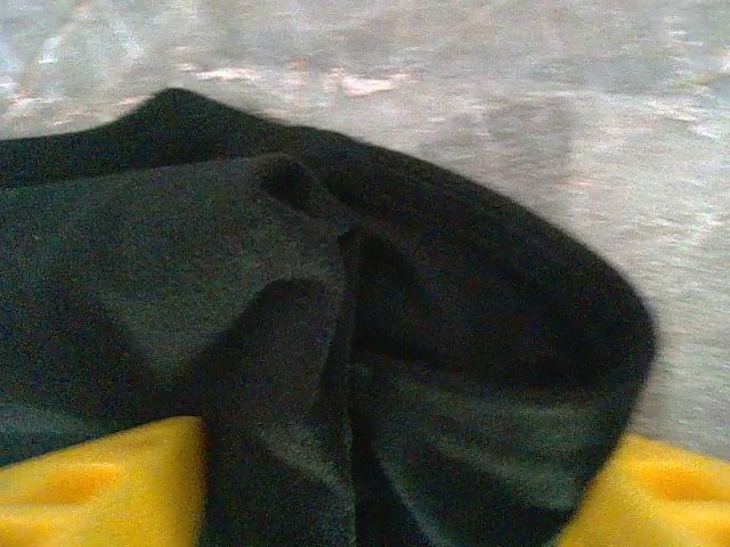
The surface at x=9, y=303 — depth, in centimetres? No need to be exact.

I'd estimate 10 centimetres.

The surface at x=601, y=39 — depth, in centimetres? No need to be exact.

I'd estimate 7 centimetres.

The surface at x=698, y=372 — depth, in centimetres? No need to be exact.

I'd estimate 8 centimetres.

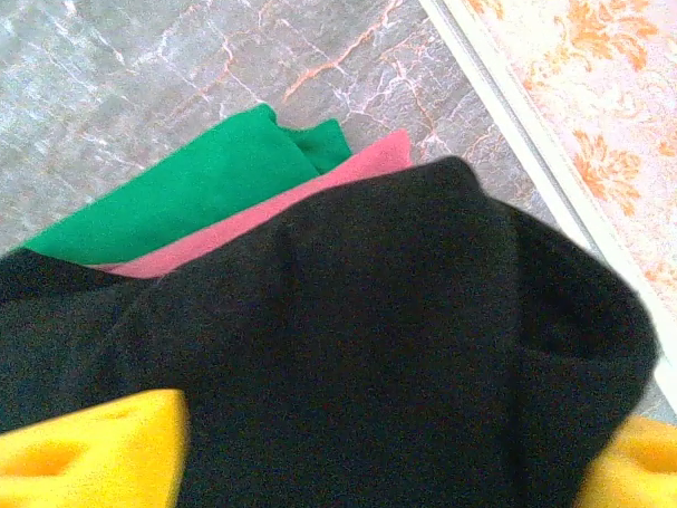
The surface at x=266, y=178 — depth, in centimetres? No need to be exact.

I'd estimate 19 centimetres.

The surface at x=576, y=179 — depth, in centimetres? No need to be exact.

I'd estimate 24 centimetres.

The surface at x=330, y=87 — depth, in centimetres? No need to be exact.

I'd estimate 22 centimetres.

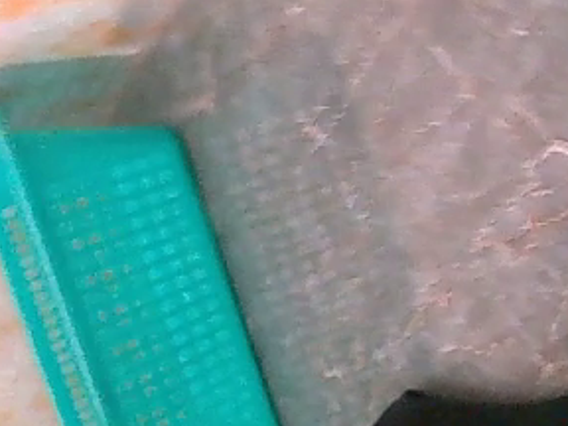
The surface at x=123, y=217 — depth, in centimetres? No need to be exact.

I'd estimate 45 centimetres.

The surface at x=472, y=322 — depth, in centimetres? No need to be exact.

I'd estimate 28 centimetres.

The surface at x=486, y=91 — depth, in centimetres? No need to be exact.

I'd estimate 24 centimetres.

